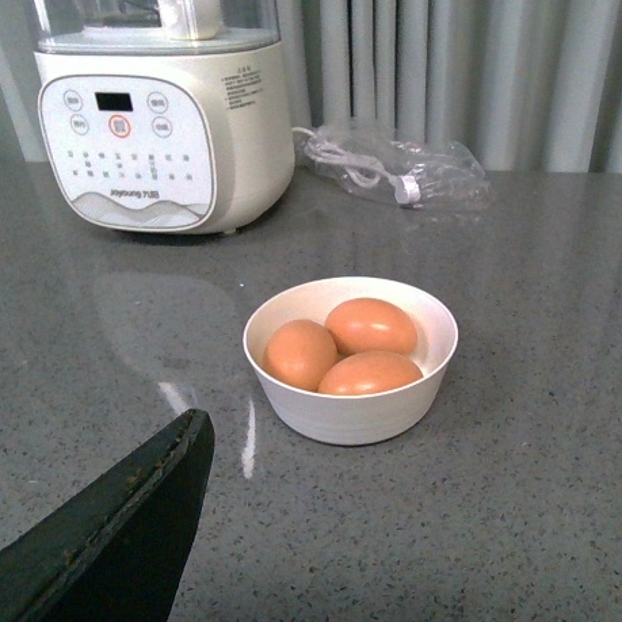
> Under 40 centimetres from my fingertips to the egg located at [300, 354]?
yes
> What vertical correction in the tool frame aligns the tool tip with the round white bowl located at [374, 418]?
The gripper's vertical error to the round white bowl located at [374, 418], expressed in its own frame, is 11.5 centimetres down.
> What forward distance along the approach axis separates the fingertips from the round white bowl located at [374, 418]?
The remaining forward travel before the fingers are even with the round white bowl located at [374, 418] is 13.0 centimetres.
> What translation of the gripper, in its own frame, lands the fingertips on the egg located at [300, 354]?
The hand-frame displacement from the fingertips to the egg located at [300, 354] is 5.1 centimetres left, 10.1 centimetres down and 16.5 centimetres forward.
